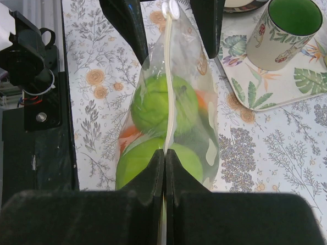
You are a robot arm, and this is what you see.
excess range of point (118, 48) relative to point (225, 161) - 9.1 centimetres
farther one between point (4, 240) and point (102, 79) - point (102, 79)
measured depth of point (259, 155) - 41.1 centimetres
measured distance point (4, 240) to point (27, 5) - 67.2 centimetres
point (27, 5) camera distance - 54.0 centimetres
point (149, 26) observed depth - 52.2 centimetres
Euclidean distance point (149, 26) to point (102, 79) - 17.8 centimetres
